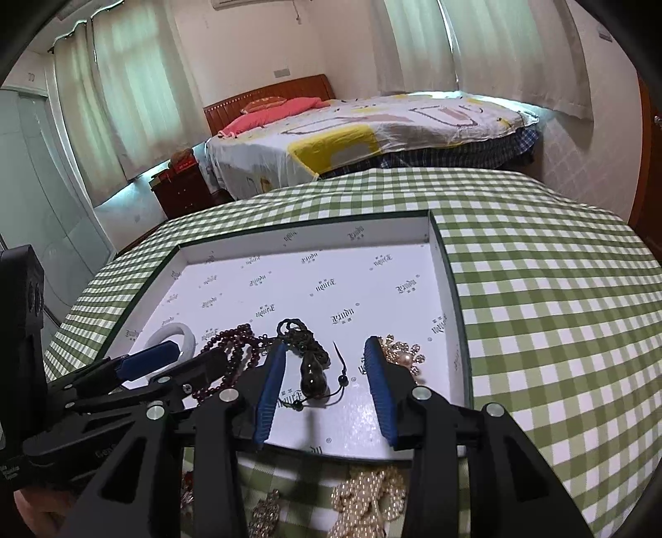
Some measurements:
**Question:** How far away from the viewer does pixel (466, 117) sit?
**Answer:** It's 0.721 m away.

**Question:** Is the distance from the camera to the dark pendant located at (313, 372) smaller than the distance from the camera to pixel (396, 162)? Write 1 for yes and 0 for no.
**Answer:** 1

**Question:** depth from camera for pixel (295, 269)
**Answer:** Roughly 0.259 m.

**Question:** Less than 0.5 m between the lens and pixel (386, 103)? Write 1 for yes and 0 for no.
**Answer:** 0

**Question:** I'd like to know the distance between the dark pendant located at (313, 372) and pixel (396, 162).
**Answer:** ~0.586 m

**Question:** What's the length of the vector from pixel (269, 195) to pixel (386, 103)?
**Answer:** Somewhere around 1.102 m.

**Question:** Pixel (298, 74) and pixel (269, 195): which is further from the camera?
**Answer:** Pixel (298, 74).

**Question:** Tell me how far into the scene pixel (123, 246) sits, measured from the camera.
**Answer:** 1.989 m or so.

